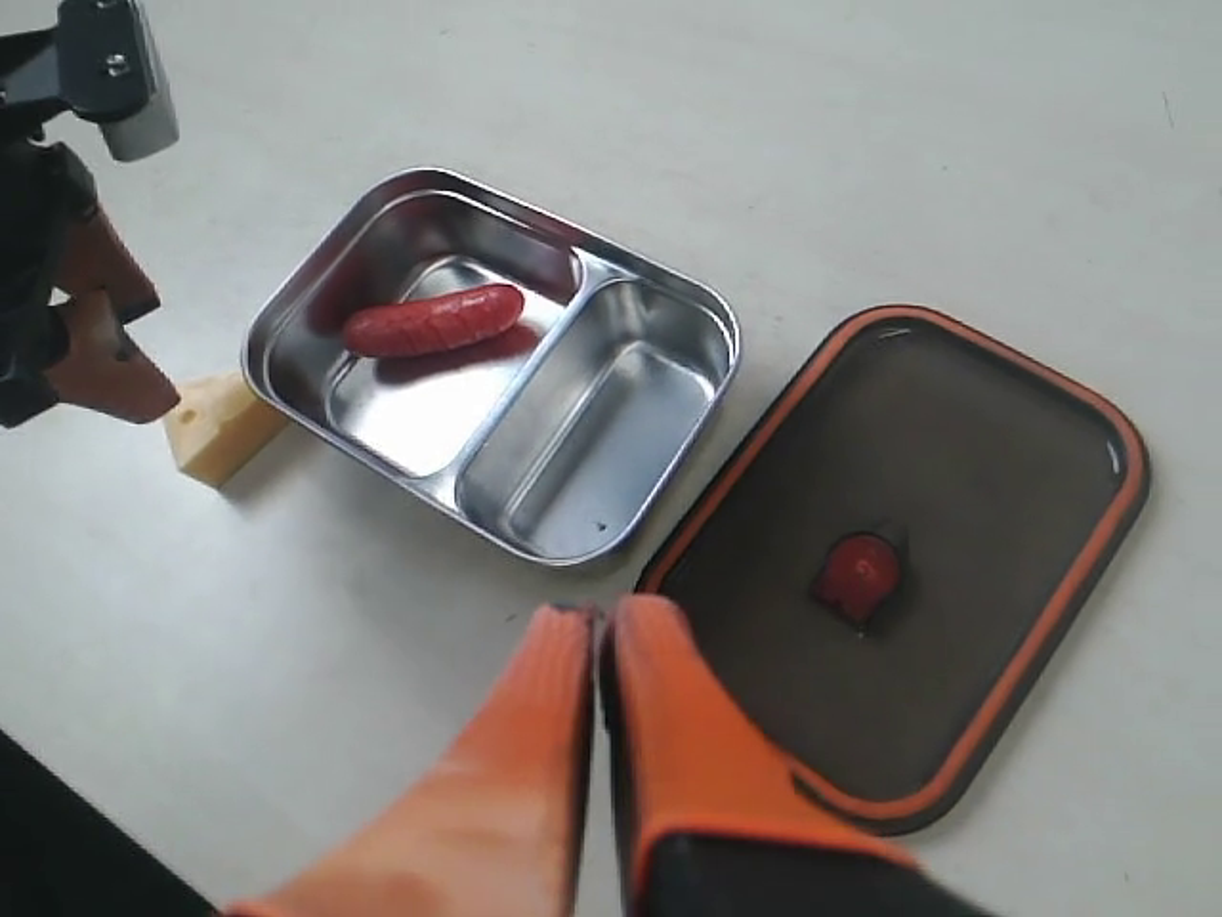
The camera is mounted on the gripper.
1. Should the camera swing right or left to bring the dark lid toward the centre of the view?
Right
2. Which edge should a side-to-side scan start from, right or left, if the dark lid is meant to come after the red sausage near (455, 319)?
Left
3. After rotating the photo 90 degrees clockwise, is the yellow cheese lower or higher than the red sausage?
Higher
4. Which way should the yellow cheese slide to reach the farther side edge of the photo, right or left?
Right
